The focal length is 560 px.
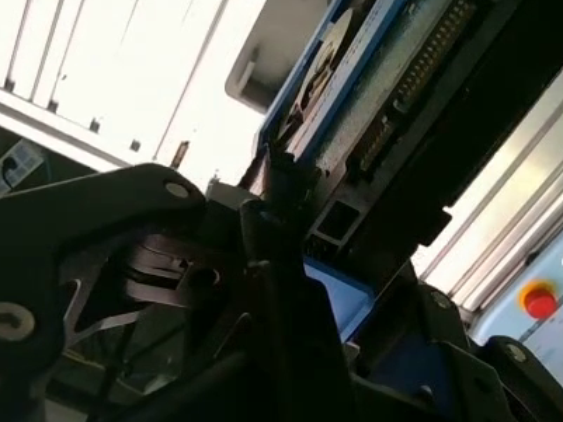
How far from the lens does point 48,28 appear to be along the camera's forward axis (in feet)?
1.575

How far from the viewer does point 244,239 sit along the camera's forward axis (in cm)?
11.0

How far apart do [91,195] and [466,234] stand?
1.683ft

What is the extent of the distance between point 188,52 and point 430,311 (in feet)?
1.361

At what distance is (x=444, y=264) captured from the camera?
57.7 cm

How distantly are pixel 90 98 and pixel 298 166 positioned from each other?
412mm

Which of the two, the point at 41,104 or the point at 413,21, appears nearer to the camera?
the point at 413,21

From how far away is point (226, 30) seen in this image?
0.475 meters

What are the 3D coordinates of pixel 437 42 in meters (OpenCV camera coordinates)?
(0.029, -0.032, 0.106)

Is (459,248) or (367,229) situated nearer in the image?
(367,229)

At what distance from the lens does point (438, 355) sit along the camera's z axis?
3.95 inches

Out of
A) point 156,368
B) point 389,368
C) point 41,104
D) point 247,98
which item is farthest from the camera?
point 156,368

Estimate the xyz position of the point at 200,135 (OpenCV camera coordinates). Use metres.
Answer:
(-0.075, -0.070, 0.521)

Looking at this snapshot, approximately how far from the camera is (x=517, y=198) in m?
0.537

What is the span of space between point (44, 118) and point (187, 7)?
169 millimetres

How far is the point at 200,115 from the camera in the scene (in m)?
0.511

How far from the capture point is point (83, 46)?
19.15 inches

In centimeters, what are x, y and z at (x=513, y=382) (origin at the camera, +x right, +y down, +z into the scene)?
(4.7, 3.5, 11.1)

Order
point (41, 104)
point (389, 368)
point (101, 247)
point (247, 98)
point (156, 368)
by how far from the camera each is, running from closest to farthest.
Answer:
1. point (101, 247)
2. point (389, 368)
3. point (247, 98)
4. point (41, 104)
5. point (156, 368)

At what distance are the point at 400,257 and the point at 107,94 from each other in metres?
0.439

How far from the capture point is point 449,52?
0.105 m

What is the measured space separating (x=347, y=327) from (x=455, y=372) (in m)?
0.036

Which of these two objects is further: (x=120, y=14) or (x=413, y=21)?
(x=120, y=14)
